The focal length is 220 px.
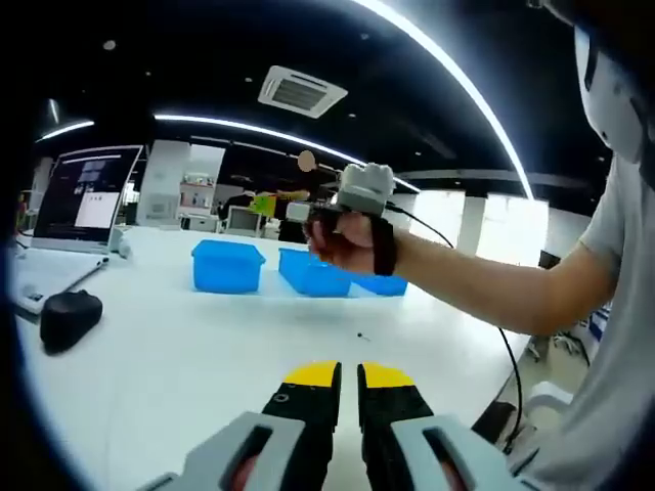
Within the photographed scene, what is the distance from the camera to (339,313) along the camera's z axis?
12.48 inches

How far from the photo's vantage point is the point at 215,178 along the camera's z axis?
3230 millimetres

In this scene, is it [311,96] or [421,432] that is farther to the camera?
[311,96]

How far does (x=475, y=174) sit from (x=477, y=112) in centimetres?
183.4

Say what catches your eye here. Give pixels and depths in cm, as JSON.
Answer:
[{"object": "blue bins", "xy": [227, 265], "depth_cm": 29.2}, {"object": "white table", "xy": [184, 358], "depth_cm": 13.0}, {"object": "resistor", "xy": [360, 335], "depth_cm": 25.4}]

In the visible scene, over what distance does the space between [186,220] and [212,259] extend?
121.65 inches

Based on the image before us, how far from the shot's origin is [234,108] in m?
2.43

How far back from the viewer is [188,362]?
12.8 centimetres

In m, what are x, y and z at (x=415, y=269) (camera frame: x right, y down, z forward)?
(0.085, 0.005, 0.246)

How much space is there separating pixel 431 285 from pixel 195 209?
4083 mm

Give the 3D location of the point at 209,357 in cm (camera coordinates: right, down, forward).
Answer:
(-11.3, 7.8, 14.5)

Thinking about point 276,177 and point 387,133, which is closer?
point 387,133

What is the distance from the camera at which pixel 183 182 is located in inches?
113.35

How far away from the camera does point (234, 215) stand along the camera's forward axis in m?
2.42

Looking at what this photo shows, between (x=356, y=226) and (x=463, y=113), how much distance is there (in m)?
2.84

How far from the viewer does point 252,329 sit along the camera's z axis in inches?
8.39

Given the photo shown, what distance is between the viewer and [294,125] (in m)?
3.06

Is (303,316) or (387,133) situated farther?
(387,133)
